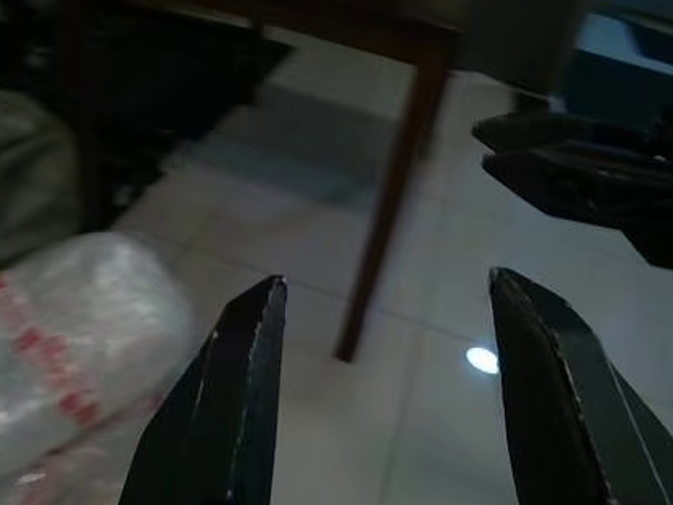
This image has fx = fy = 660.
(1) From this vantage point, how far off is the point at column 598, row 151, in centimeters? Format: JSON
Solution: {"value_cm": 24.6}
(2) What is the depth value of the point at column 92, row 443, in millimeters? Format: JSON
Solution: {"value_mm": 971}
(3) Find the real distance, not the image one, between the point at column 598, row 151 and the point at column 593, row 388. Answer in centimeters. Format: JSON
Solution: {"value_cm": 18.8}
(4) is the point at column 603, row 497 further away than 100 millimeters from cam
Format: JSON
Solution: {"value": false}
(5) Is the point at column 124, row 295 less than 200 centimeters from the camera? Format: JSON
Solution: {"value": true}
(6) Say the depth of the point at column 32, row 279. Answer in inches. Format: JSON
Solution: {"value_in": 36.6}
